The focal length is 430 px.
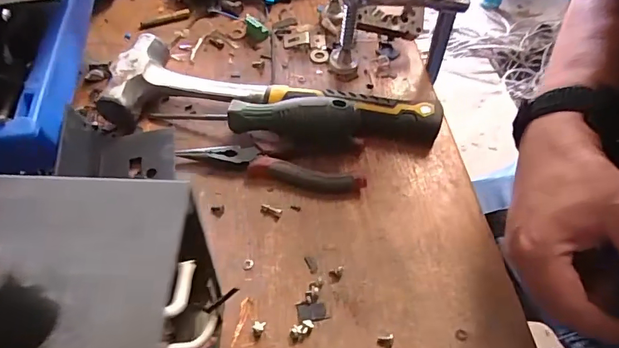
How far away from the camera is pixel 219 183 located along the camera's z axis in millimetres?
360

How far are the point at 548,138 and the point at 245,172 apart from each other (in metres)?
0.222

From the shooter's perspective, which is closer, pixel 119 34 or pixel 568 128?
pixel 568 128

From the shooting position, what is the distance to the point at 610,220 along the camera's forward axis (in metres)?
0.236

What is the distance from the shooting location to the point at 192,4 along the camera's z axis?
47.9cm

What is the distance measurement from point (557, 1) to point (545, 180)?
58.43 inches

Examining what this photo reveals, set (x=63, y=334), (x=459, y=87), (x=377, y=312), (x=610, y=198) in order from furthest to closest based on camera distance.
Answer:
(x=459, y=87) > (x=377, y=312) > (x=610, y=198) > (x=63, y=334)

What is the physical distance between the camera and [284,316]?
0.300 meters

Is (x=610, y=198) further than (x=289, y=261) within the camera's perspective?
No

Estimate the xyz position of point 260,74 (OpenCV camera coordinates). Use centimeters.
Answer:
(-4.9, -9.9, 43.3)

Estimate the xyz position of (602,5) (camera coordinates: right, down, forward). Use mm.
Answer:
(204, -118, 303)

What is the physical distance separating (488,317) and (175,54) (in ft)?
1.238

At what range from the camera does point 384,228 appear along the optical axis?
1.126 ft

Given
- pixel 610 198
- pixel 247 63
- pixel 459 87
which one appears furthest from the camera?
pixel 459 87

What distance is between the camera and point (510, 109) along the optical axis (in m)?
1.251

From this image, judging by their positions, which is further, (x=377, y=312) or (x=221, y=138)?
(x=221, y=138)

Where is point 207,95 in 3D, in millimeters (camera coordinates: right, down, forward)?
(-94, -73, 401)

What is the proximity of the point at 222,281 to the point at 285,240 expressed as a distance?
0.182ft

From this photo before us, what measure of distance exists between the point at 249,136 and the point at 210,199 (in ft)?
0.216

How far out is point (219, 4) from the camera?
47.7 centimetres

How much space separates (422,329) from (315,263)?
0.087 metres

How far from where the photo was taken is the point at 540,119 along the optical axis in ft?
0.930

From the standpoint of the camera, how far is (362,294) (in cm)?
31.0
